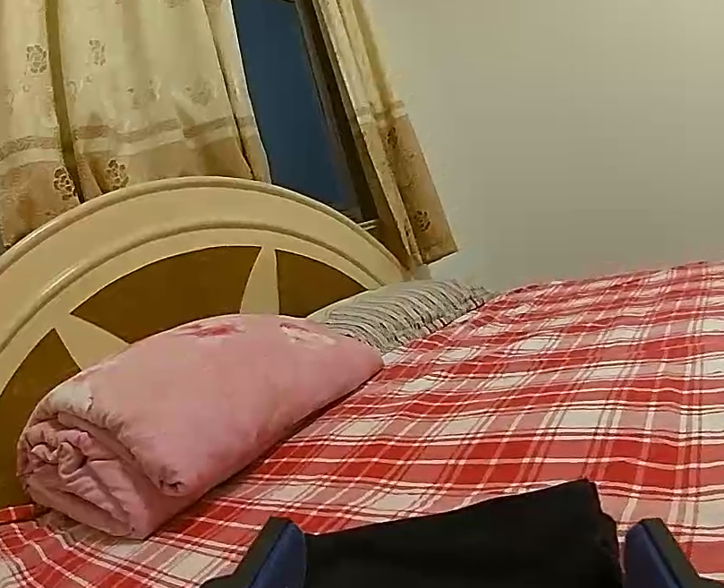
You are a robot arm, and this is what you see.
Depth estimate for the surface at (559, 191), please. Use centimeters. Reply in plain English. 165 cm or so.
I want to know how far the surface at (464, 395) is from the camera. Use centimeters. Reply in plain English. That's 72 cm.
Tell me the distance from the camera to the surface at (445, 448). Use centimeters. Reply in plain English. Close to 57 cm.
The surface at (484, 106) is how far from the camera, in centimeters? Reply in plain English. It's 174 cm away.
